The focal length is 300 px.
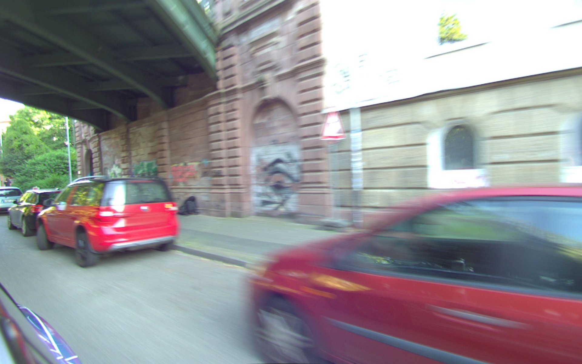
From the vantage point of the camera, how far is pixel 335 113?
283 inches

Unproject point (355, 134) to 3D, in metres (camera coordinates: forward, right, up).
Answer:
(7.42, 1.69, 1.12)

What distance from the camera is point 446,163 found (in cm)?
654

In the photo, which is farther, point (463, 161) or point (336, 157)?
point (336, 157)

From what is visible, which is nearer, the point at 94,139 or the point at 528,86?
the point at 528,86

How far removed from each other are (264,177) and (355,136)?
3.78m

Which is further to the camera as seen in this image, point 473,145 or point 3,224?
point 3,224

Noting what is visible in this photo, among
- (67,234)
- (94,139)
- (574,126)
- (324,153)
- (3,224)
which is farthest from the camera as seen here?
(94,139)

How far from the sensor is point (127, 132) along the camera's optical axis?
16.1m

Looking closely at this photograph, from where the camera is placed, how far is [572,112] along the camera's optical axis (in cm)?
512

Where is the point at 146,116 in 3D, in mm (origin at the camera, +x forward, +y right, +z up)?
(16214, -7510, 3367)

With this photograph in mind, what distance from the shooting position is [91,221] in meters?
5.34

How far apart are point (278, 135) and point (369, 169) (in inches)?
135

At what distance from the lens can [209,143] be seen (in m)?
11.4

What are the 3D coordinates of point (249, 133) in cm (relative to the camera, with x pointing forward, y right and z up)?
(1028, -126, 158)

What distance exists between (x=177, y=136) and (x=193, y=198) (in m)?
2.96

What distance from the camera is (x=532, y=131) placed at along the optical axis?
5.41 m

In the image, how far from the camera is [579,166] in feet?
17.1

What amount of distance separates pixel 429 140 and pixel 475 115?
94cm

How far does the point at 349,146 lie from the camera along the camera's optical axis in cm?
764

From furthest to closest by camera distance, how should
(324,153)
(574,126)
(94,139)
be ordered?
(94,139)
(324,153)
(574,126)

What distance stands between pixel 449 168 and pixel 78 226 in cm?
756

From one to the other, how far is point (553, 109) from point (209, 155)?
383 inches
